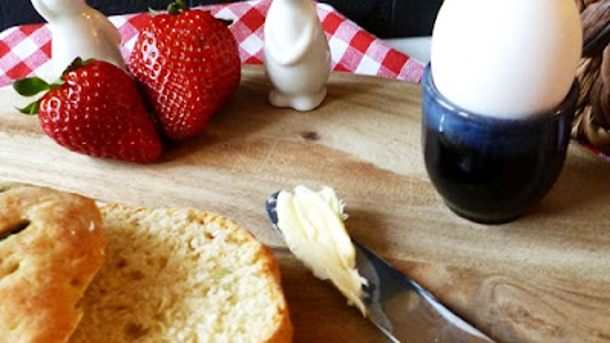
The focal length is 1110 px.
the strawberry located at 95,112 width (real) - 3.1 cm
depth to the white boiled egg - 30.3 cm
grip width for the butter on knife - 1.8 cm
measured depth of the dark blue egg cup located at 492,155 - 32.4 cm
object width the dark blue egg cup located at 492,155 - 4.2 cm
